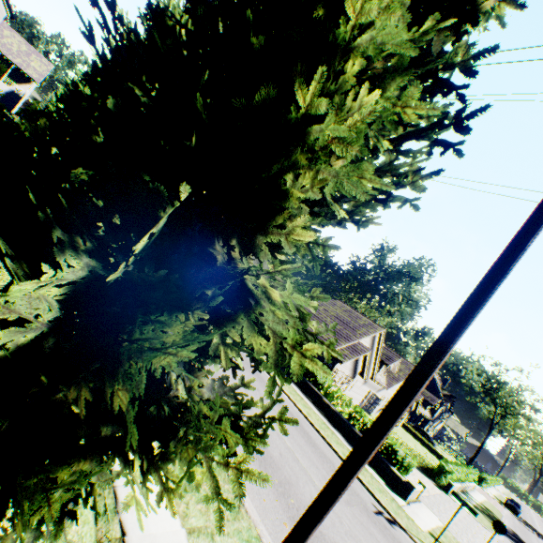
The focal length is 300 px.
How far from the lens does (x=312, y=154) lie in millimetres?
2633

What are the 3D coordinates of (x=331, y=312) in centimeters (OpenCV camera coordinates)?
(576, 400, 2916)

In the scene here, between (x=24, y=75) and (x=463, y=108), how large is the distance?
7053 cm

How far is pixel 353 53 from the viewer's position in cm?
262

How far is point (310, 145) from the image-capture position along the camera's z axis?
8.56 feet

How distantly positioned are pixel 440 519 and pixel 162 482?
20.2 m

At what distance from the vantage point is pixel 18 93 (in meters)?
48.4

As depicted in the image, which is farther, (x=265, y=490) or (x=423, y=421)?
(x=423, y=421)

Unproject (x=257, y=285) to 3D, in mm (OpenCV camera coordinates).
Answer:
(-164, 159, 3368)

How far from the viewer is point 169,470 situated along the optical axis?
3.15m

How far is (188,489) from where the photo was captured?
3974 mm

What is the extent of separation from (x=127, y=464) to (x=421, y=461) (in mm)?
34805

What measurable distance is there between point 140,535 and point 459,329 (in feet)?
18.0

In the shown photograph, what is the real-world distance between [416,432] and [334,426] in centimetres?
3344

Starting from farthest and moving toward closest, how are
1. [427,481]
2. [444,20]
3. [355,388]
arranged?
[355,388] > [427,481] > [444,20]

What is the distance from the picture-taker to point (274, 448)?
10.3 m

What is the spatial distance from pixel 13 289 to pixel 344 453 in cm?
1663

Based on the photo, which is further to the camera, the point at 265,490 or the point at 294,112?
the point at 265,490

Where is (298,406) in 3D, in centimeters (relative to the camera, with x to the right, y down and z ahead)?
(147, 748, 1654)

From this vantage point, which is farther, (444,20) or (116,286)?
(444,20)

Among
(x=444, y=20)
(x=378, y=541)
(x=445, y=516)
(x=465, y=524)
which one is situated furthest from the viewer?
(x=465, y=524)

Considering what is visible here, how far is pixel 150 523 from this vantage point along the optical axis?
188 inches

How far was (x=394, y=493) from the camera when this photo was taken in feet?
48.1
